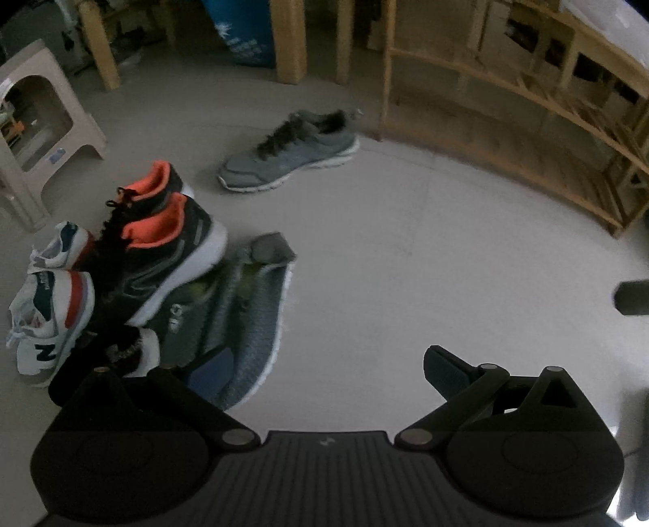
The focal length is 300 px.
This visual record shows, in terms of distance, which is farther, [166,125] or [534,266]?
[166,125]

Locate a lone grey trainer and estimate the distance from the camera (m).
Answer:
[292, 149], 0.508 m

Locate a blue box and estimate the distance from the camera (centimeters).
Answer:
(243,32), 75.6 centimeters

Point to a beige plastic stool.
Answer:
(41, 119)

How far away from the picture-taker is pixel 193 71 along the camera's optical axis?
3.115 feet

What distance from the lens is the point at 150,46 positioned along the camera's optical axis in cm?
126.3

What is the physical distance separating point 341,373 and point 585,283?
52.9 cm

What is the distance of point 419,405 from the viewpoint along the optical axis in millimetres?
367

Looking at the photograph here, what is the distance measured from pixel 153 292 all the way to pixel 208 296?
7.8 cm

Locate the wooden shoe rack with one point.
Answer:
(527, 121)

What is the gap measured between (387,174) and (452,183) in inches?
5.53

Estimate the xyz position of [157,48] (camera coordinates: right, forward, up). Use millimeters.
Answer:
(-1053, 1267, 1418)

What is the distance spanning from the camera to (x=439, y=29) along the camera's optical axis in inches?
32.31

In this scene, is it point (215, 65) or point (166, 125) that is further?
point (215, 65)

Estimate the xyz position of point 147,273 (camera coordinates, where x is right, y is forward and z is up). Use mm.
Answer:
(-233, 348, 3)

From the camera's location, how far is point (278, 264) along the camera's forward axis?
1.424 feet

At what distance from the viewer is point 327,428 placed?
1.161ft

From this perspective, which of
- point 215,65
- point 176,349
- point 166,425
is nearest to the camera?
point 166,425

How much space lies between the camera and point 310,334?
420 mm

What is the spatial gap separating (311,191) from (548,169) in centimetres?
60.8

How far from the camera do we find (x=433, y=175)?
58.6cm
